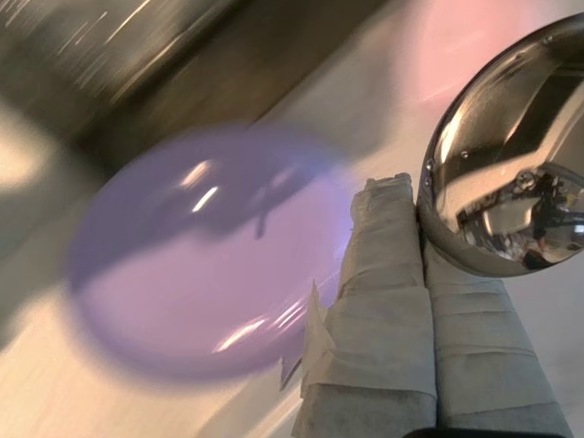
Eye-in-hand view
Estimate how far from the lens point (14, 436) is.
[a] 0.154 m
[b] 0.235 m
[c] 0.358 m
c
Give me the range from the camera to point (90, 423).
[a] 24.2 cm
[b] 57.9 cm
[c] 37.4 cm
c
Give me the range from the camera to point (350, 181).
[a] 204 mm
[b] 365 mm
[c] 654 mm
b
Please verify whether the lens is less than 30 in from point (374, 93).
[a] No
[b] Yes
b
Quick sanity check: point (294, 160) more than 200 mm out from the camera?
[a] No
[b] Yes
b
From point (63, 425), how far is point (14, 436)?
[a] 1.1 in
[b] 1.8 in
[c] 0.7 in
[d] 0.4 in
a
